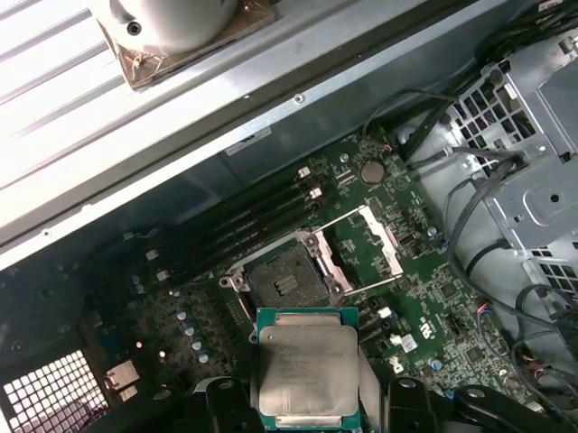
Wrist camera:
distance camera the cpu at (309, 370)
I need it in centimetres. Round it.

around 15 centimetres

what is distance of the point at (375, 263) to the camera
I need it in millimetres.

around 315 millimetres

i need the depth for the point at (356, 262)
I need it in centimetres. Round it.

around 31 centimetres

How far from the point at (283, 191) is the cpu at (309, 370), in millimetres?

around 188 millimetres

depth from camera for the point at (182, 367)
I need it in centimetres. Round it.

around 31 centimetres

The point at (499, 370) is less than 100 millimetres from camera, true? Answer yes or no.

no

